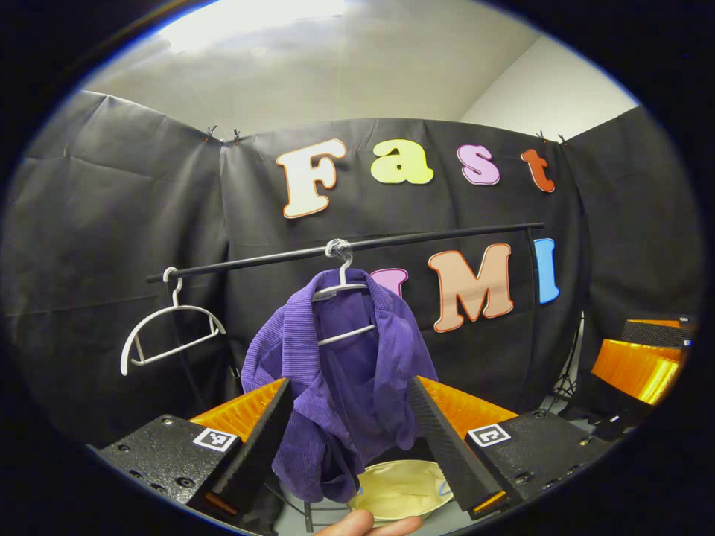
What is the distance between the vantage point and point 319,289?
1.197ft

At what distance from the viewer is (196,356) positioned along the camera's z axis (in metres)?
0.55

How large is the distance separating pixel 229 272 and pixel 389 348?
0.61m

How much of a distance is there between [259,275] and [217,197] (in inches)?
14.64

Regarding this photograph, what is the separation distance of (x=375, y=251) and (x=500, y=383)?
0.75 metres

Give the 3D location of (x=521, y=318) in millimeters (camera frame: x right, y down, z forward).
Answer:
(609, 206, 709)

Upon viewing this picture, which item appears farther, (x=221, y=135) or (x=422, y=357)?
(x=221, y=135)

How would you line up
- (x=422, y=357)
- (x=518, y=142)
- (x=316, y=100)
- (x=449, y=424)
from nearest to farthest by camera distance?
(x=449, y=424), (x=422, y=357), (x=518, y=142), (x=316, y=100)

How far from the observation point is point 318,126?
0.82 metres

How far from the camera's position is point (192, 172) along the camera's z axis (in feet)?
2.01

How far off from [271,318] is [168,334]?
0.41 metres

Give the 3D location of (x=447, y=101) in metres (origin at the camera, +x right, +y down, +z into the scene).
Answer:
(0.862, -1.772, 1.586)

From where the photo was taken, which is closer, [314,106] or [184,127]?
[184,127]

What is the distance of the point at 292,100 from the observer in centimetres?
136.7

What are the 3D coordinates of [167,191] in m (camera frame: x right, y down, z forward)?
(-0.568, -0.267, 0.513)

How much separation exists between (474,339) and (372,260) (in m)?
0.47

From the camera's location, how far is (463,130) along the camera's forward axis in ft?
2.58

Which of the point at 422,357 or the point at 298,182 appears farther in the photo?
the point at 298,182

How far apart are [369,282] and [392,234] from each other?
1.246 feet

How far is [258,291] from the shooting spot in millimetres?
740

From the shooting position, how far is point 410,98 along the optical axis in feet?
5.18

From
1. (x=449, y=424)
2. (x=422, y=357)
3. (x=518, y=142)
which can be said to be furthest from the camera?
(x=518, y=142)

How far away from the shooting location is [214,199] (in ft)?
2.33
